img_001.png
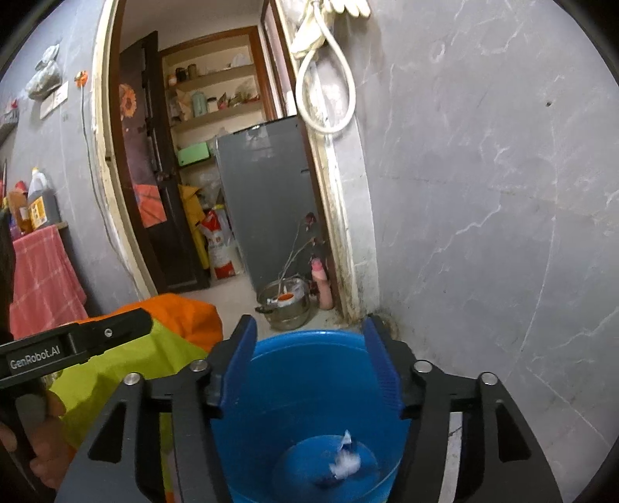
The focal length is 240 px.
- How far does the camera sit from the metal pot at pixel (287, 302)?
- From where the picture was taken, the metal pot at pixel (287, 302) is about 94 centimetres away.
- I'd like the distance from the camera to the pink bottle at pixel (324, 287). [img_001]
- The distance between the lens and the pink bottle at pixel (324, 287) is 101 centimetres.
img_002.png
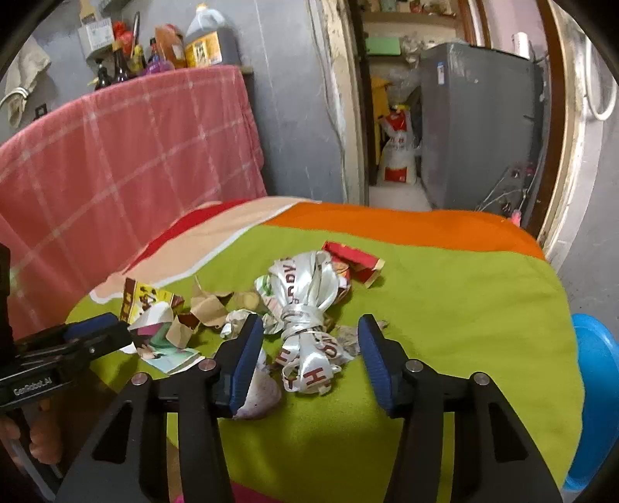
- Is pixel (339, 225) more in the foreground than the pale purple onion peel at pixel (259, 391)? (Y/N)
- N.
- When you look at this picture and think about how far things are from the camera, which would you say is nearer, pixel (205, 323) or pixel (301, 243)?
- Of pixel (205, 323) and pixel (301, 243), nearest the camera position is pixel (205, 323).
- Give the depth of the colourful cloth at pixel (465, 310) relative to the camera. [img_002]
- The depth of the colourful cloth at pixel (465, 310) is 14 centimetres.
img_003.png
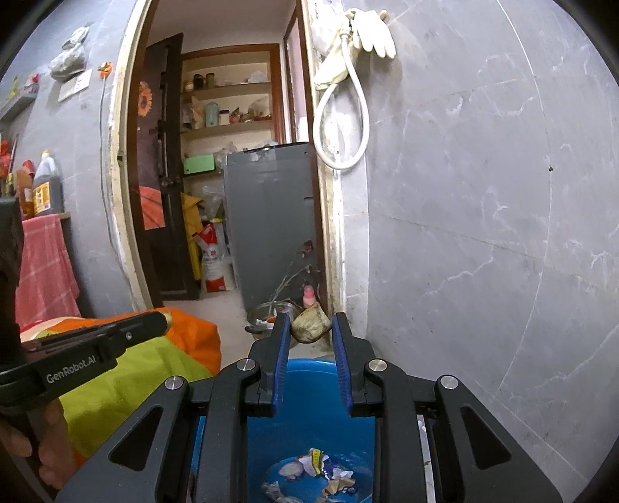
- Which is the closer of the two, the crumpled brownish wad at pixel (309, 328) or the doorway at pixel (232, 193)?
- Looking at the crumpled brownish wad at pixel (309, 328) and the doorway at pixel (232, 193), what sits nearer the lens is the crumpled brownish wad.
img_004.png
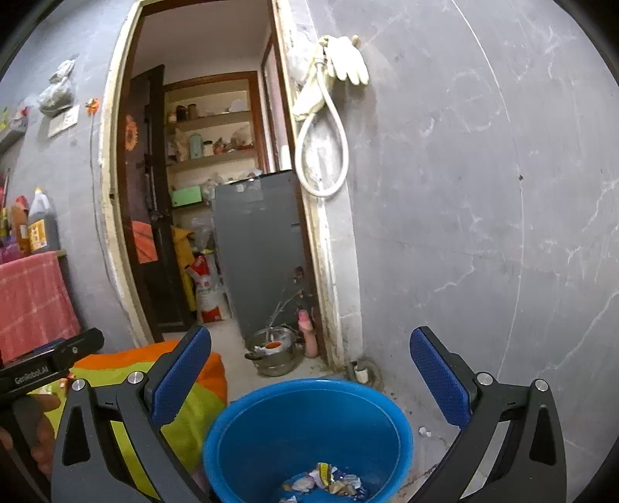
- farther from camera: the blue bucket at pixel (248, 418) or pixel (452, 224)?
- Out of the blue bucket at pixel (248, 418) and pixel (452, 224), the one further from the camera is pixel (452, 224).
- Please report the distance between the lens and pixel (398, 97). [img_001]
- Pixel (398, 97) appears at a camera distance of 43 centimetres.
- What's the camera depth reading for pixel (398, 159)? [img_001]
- The distance from the camera to pixel (398, 159) is 54 centimetres.
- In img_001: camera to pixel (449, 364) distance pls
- The camera sees pixel (449, 364) at a depth of 52 centimetres.
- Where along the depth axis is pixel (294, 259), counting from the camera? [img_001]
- In camera coordinates, pixel (294, 259) has a depth of 111 centimetres.
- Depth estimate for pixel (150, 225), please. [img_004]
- Relative to the camera, pixel (150, 225) sits at a depth of 128 centimetres.
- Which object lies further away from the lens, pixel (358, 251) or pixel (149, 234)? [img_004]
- Looking at pixel (358, 251) and pixel (149, 234), the one further back is pixel (149, 234).
